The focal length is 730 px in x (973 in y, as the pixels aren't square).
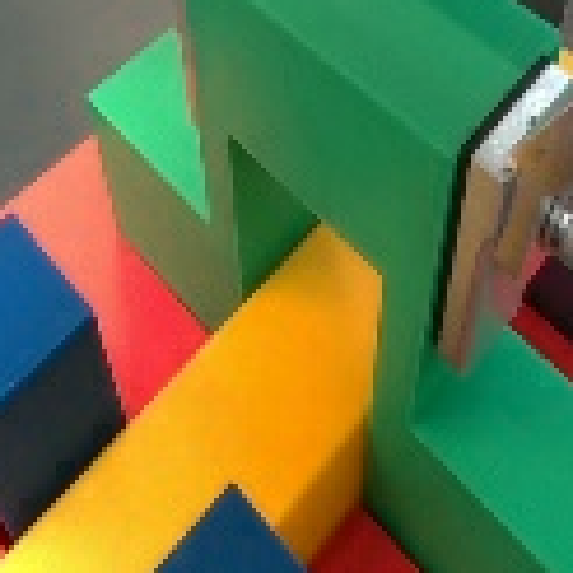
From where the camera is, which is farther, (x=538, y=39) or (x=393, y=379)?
(x=393, y=379)

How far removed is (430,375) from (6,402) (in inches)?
3.18

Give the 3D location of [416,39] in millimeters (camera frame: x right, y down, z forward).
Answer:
(21, -30, 119)

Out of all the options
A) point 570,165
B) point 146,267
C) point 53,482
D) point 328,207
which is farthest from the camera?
point 146,267

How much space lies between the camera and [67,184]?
0.24 metres

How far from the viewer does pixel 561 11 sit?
359 mm

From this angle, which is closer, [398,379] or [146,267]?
[398,379]

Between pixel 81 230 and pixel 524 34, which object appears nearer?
pixel 524 34

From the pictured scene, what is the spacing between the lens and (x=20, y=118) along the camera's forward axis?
13.36 inches

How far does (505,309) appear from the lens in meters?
0.13

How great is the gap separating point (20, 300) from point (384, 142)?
76 mm

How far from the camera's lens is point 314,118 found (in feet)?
0.41

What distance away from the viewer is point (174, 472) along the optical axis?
15.4 centimetres

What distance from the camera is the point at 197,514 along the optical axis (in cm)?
15.0

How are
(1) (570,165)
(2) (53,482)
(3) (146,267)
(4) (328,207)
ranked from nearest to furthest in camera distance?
1. (1) (570,165)
2. (4) (328,207)
3. (2) (53,482)
4. (3) (146,267)

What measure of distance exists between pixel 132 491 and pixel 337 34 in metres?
0.08

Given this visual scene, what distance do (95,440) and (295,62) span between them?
79 mm

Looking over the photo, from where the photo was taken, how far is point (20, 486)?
0.487 feet

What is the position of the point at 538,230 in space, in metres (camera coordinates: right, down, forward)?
(0.038, -0.006, 0.111)

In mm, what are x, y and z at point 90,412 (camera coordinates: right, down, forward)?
(-42, 20, 155)

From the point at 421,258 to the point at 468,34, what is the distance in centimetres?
2.8

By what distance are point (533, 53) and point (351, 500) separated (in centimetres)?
9.3

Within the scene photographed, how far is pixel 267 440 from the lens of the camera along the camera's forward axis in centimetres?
15.7
